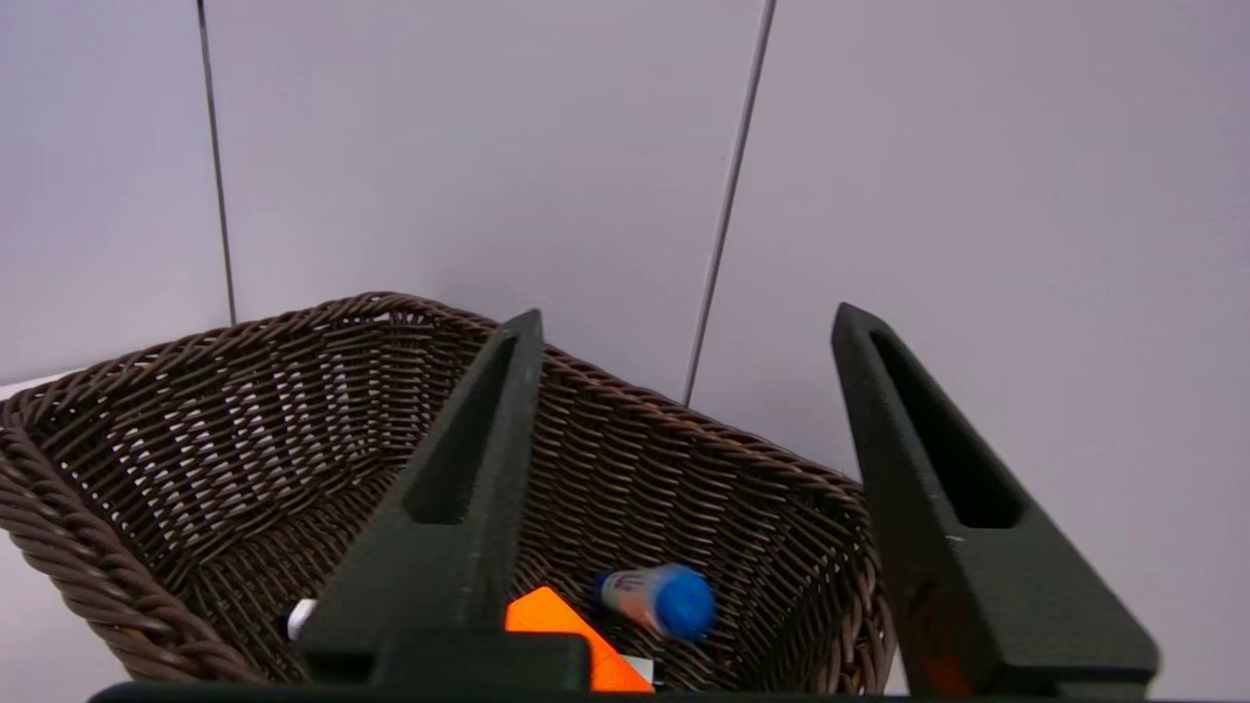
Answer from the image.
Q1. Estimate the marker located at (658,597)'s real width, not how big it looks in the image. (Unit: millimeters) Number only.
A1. 29

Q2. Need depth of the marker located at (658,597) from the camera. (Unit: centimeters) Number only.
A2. 25.8

